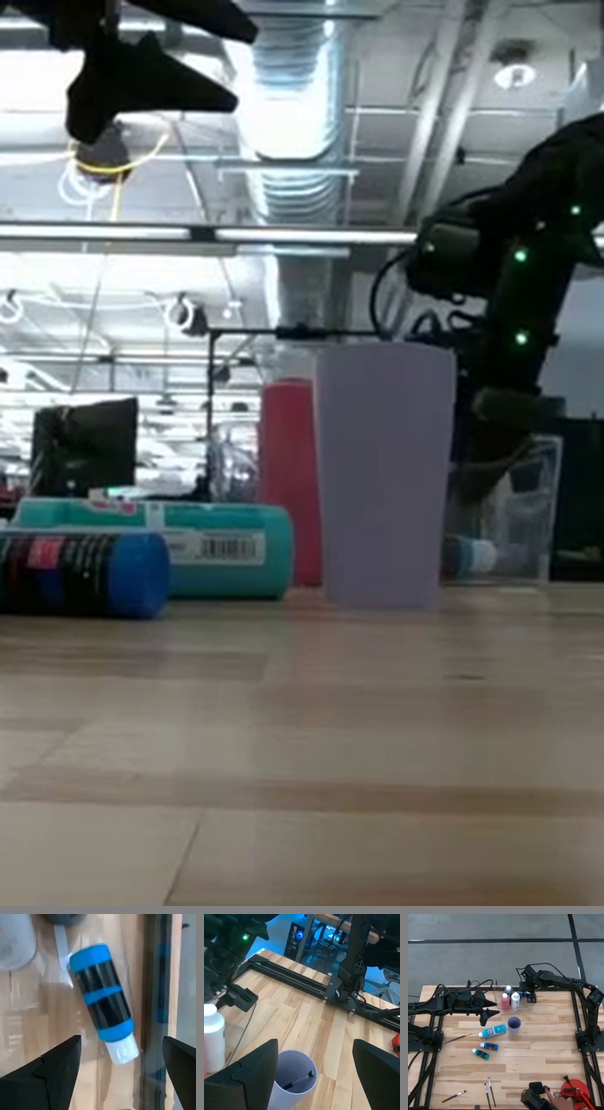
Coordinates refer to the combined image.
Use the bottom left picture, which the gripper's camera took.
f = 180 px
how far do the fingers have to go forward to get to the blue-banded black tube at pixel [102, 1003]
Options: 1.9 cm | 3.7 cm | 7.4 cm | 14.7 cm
3.7 cm
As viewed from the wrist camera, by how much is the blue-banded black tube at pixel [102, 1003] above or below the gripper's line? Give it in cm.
1.4 cm up
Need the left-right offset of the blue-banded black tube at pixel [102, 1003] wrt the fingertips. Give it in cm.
1.2 cm to the left
